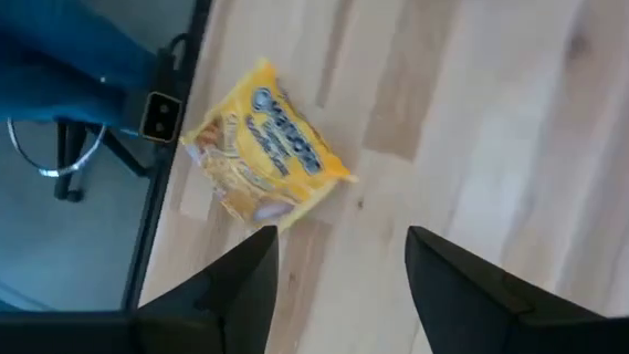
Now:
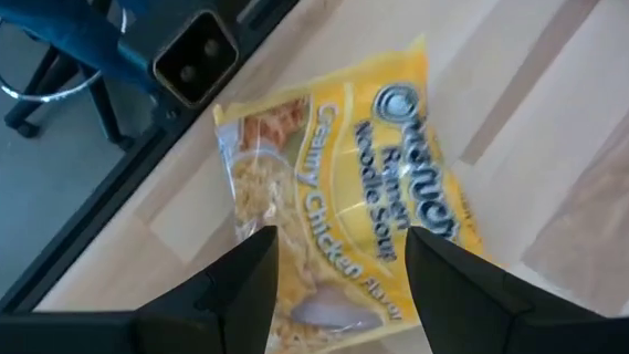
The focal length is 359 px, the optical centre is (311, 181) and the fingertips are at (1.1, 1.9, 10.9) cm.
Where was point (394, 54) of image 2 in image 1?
[253, 71]
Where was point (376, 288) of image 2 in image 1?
[285, 191]
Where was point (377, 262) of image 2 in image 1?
[281, 179]
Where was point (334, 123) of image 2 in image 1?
[236, 121]
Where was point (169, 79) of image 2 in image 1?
[151, 135]
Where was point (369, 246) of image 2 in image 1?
[276, 173]
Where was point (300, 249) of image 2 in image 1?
[246, 189]
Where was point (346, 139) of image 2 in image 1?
[243, 127]
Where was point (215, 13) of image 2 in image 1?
[158, 92]
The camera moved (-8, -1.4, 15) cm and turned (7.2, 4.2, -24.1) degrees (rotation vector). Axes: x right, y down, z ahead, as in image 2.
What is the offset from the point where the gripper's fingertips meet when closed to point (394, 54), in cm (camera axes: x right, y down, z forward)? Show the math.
Same point in image 1: (253, 71)
Lens distortion: small
Corrected for the turn = (253, 71) rotated by (-7.2, -4.2, 24.1) degrees = (269, 98)
Disparity in x = 269 - 394 = -125 px
Pixels from centre = 269 - 311 = -42 px
Depth = (focal length * move right - pixels from centre * move ahead) / disparity = (359 * (-8) - (-42) * 15) / (-125) = (-2872 - (-630)) / (-125) = -2242 / (-125) = 17.9 cm
Right of the camera = (x - centre x) * depth / focal length = (394 - 311) * 17.9 / 359 = 4.1 cm
Down from the camera = (y - centre y) * depth / focal length = (54 - 181) * 17.9 / 359 = -6.3 cm
From the fingertips = (right, down, depth) - fingertips = (4.1, -6.3, 17.9) - (1.1, 1.9, 10.9) = (3.0, -8.2, 7.0) cm
Would the fingertips close on that exact spot? no
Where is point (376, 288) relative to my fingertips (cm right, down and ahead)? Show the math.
Same point in image 1: (285, 191)
Lens distortion: small
Corrected for the turn = (285, 191) rotated by (-7.2, -4.2, 24.1) degrees = (247, 218)
Disparity in x = 247 - 376 = -129 px
Pixels from centre = 247 - 311 = -64 px
Depth = (focal length * move right - pixels from centre * move ahead) / disparity = (359 * (-8) - (-64) * 15) / (-129) = (-2872 - (-960)) / (-129) = -1912 / (-129) = 14.8 cm
Right of the camera = (x - centre x) * depth / focal length = (376 - 311) * 14.8 / 359 = 2.7 cm
Down from the camera = (y - centre y) * depth / focal length = (288 - 181) * 14.8 / 359 = 4.4 cm
From the fingertips = (right, down, depth) - fingertips = (2.7, 4.4, 14.8) - (1.1, 1.9, 10.9) = (1.6, 2.5, 3.9) cm
Would the fingertips close on that exact spot? no
